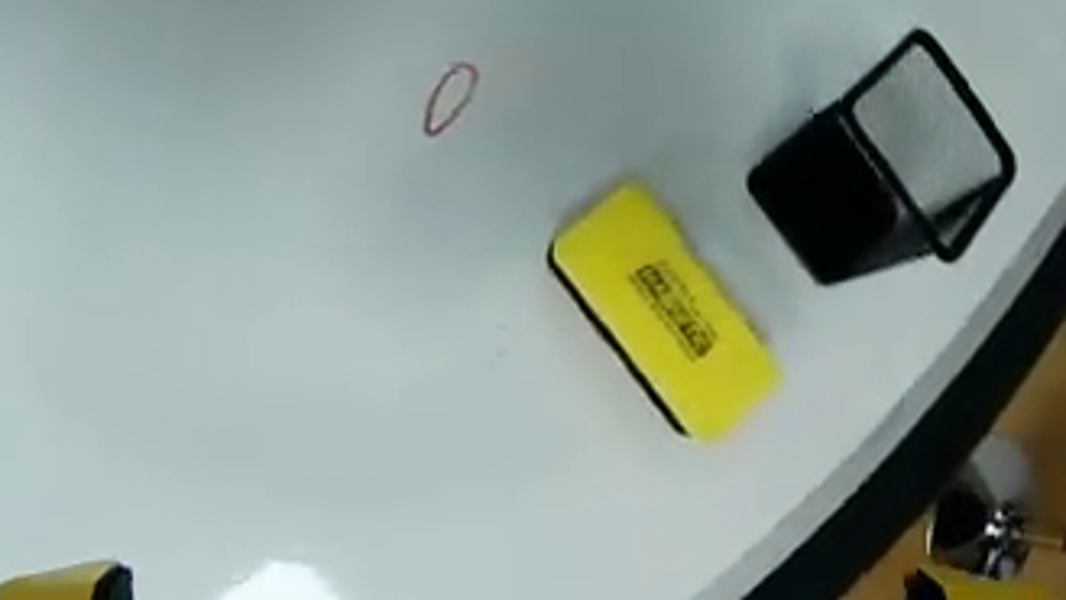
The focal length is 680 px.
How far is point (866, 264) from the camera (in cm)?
28.1
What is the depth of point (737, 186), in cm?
32.7
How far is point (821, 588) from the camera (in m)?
0.302
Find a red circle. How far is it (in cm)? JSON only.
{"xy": [461, 72], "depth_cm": 31.6}
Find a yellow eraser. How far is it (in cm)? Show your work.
Pixel: (626, 267)
Endpoints: (590, 213), (743, 418)
Size in pixels = sqrt((743 - 590)**2 + (418 - 213)**2) = 256 px
Actual size ~ 11.1 cm
Depth = focal length * actual size / size in pixels = 680 * 11.1 / 256 = 29.5 cm
